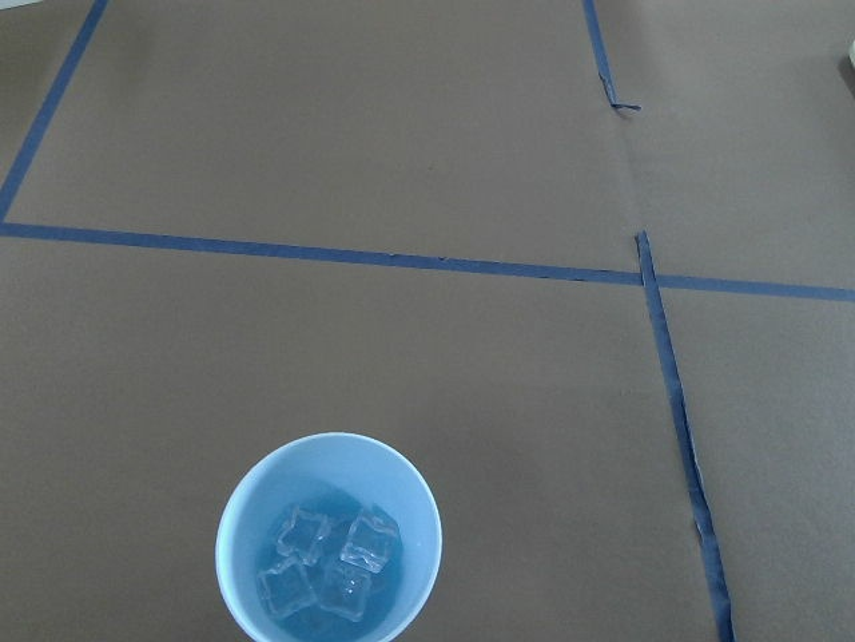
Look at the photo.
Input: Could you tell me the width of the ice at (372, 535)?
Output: The true width of the ice at (372, 535) is 0.8 inches.
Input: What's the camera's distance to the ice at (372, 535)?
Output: The ice at (372, 535) has a depth from the camera of 10.5 inches.
